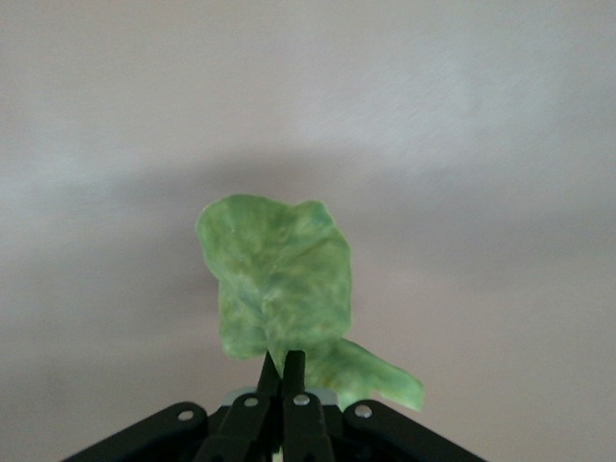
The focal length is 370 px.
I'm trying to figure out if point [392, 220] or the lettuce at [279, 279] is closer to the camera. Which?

lettuce at [279, 279]

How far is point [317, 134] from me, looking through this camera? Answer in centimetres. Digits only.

30.0

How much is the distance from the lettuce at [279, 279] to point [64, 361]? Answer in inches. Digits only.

12.7

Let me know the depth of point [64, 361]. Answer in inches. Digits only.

14.1

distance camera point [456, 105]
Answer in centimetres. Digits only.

29.0

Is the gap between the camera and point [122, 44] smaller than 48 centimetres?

yep

